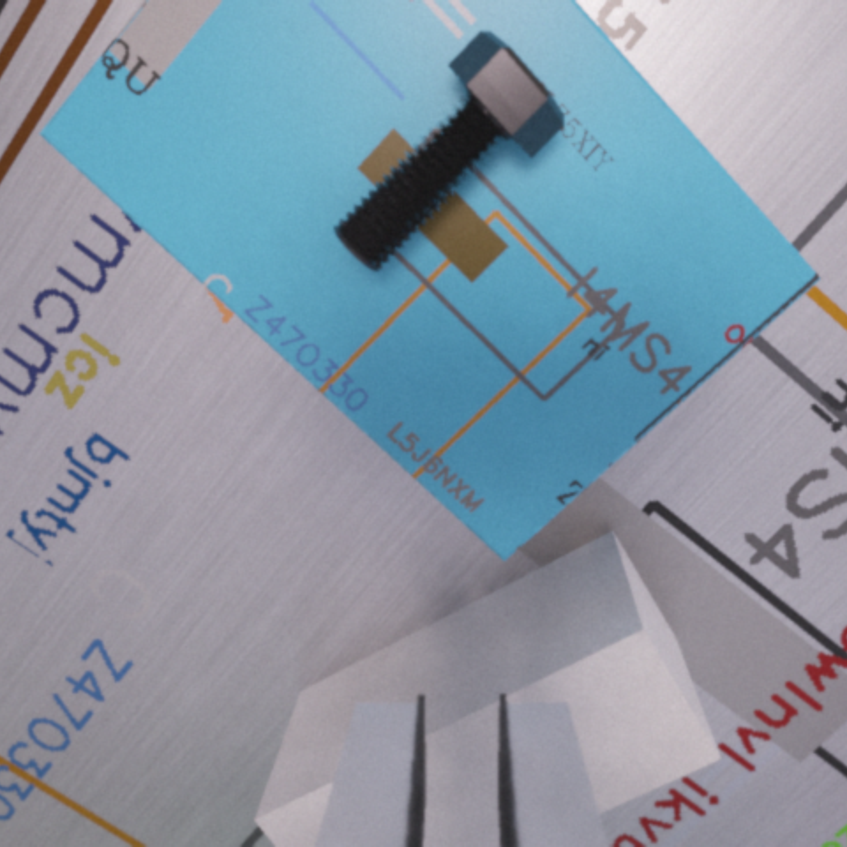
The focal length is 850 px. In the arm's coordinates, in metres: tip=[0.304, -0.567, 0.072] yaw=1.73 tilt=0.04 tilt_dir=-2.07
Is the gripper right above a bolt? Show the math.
Bolt: at (431, 175)
Spot straight below the gripper: (474, 517)
Error right in the picture ≈ -0.007 m
Error up in the picture ≈ 0.060 m
Picture right, in the arm's axes = (cos(yaw), sin(yaw)) = (cos(1.73), sin(1.73)) = (-0.159, 0.987)
Picture up, in the arm's axes = (-sin(yaw), cos(yaw)) = (-0.987, -0.159)
Move = error right × picture right + error up × picture up = -0.007 × (-0.159, 0.987) + 0.060 × (-0.987, -0.159) = (-0.058, -0.016) m
New position = tip + move = (0.304, -0.567) + (-0.058, -0.016) = (0.246, -0.583) m
Length of the move = √((-0.058)² + (-0.016)²) = 0.060 m
Lined up (within 0.02 m)? 0.060 ≥ 0.02, so no
